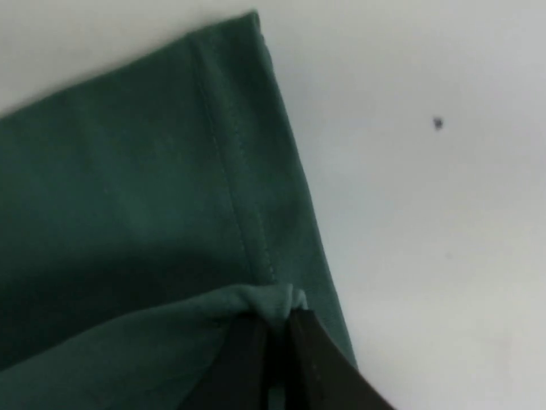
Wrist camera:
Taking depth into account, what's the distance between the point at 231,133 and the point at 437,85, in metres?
About 0.057 m

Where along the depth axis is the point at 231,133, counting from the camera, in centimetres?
About 15.0 cm

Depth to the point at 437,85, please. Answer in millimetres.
About 138 mm

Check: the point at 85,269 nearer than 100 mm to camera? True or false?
False

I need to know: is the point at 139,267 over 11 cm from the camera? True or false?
True

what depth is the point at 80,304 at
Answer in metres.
About 0.151 m

